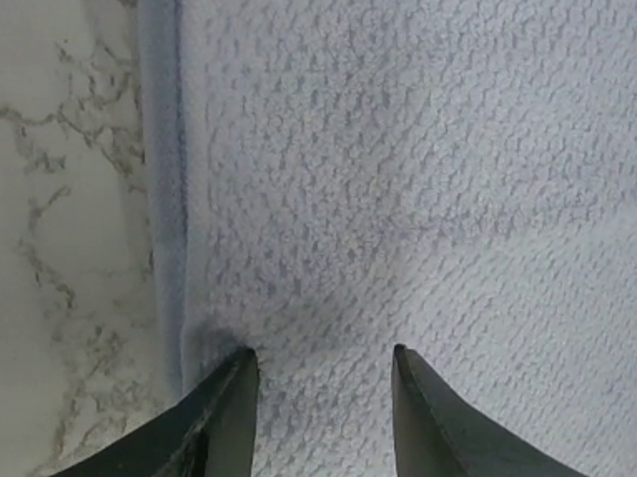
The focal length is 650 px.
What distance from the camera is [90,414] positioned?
0.451ft

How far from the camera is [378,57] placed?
143mm

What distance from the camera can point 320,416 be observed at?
0.163 meters

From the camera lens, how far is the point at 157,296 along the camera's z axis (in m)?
0.137

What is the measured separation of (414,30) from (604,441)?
0.538 feet

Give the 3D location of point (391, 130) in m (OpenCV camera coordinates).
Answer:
(0.017, -0.024, 0.149)

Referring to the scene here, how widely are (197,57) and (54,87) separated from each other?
0.086 feet

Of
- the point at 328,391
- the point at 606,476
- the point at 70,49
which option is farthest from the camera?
the point at 606,476

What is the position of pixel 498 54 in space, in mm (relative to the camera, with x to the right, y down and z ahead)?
(42, -43, 157)

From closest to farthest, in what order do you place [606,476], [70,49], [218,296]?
[70,49] → [218,296] → [606,476]

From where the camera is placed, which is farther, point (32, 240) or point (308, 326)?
point (308, 326)

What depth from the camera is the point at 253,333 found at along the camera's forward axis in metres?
0.147

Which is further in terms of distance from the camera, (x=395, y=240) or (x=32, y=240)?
(x=395, y=240)

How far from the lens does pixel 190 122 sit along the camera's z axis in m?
0.128

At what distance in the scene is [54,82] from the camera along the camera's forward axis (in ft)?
0.385

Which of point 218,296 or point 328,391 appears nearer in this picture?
point 218,296

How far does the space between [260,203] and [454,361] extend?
7.7 cm

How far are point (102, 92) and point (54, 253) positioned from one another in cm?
3.2

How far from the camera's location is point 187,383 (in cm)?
14.3

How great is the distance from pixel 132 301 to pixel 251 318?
0.026 m

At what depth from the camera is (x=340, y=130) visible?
0.144m

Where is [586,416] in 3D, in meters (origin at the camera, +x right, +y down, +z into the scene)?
(0.091, 0.061, 0.216)

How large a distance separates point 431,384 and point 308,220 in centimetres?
4.7
